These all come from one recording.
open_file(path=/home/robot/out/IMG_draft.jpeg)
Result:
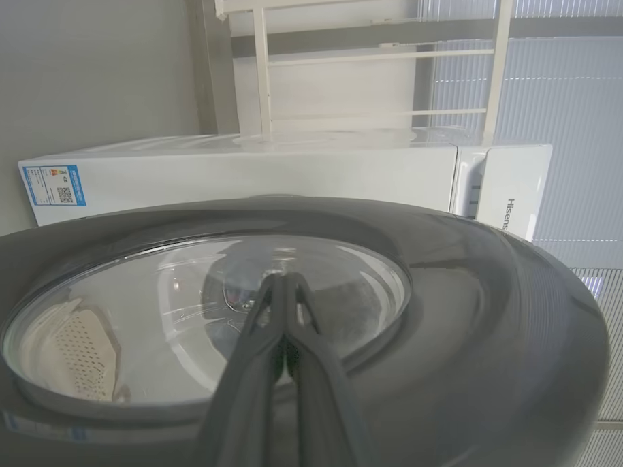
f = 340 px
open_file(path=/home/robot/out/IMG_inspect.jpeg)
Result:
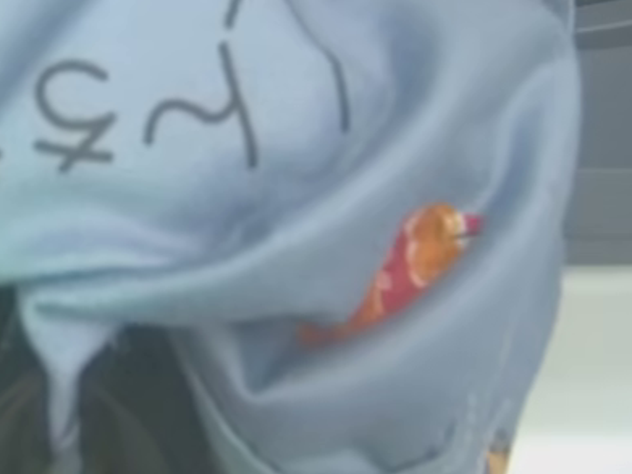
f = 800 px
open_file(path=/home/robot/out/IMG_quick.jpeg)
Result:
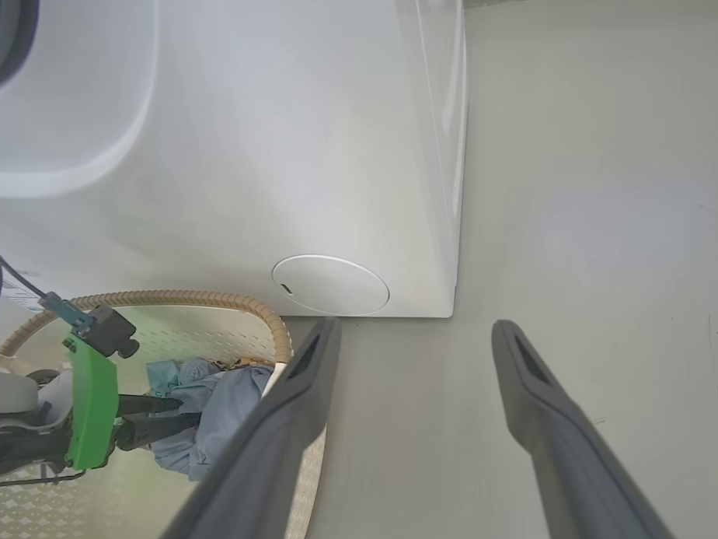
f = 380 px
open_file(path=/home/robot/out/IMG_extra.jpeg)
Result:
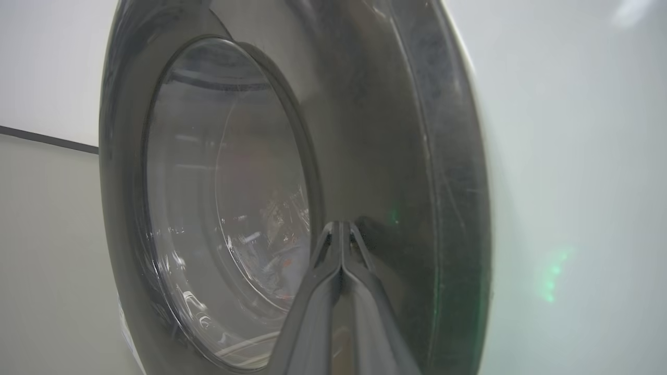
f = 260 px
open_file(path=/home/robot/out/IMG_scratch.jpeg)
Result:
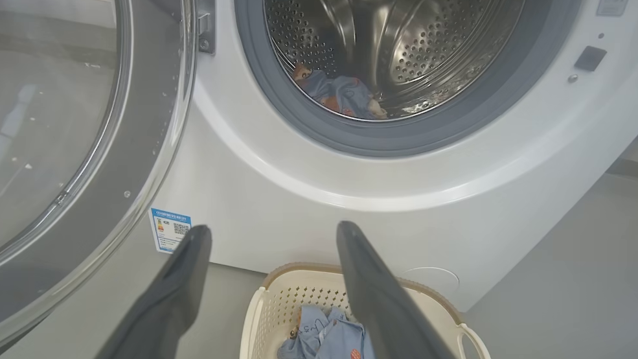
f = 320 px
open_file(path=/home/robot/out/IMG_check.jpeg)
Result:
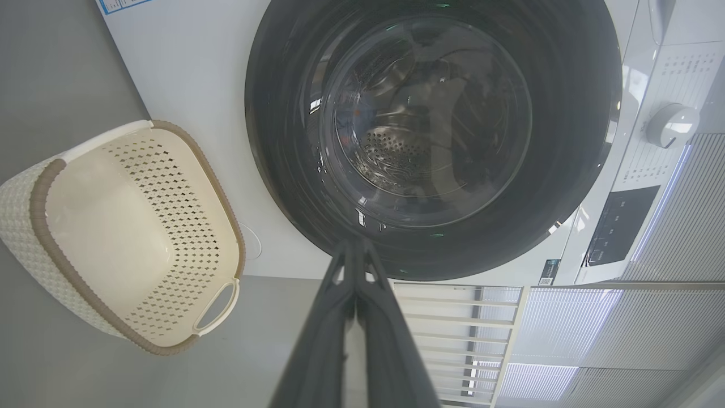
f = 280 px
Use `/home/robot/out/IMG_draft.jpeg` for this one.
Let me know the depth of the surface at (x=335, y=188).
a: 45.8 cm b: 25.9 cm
a
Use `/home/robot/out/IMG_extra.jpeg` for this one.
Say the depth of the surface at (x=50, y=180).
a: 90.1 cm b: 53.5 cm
a
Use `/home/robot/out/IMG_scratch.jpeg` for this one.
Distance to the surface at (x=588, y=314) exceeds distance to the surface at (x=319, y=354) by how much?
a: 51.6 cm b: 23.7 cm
b
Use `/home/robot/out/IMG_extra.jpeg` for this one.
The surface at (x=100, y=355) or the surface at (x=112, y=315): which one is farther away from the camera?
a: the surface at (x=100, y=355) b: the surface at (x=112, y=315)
b
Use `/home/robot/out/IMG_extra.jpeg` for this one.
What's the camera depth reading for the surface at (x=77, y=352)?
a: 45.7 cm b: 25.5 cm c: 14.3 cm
a
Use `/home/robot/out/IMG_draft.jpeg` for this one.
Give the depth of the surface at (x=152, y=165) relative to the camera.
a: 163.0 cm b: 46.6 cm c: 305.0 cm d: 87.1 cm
b
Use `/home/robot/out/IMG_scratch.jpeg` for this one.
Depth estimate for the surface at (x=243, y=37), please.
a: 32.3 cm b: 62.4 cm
a
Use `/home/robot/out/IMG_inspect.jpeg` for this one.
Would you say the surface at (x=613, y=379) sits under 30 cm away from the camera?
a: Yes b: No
a
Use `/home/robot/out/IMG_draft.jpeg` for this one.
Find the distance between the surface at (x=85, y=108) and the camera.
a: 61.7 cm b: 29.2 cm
a
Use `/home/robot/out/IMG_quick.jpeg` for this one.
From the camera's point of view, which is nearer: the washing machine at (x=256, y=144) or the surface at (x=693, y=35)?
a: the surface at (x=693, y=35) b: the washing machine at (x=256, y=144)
b
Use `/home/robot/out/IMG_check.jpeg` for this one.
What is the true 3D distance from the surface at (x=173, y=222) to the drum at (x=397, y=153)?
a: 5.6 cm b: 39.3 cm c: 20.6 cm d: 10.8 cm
b
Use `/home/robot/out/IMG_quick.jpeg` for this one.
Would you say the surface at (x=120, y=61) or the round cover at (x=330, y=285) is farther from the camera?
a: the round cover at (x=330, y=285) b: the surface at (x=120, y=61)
a
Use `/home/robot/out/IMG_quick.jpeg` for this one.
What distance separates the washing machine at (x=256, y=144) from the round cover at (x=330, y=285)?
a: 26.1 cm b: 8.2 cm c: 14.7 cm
c
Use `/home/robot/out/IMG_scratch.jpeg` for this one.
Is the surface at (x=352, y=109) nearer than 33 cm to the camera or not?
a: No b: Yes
a
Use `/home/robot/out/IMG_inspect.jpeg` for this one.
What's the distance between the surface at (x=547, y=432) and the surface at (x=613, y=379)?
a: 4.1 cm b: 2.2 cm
b
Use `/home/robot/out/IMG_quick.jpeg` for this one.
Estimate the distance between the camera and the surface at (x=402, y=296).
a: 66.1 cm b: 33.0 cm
b
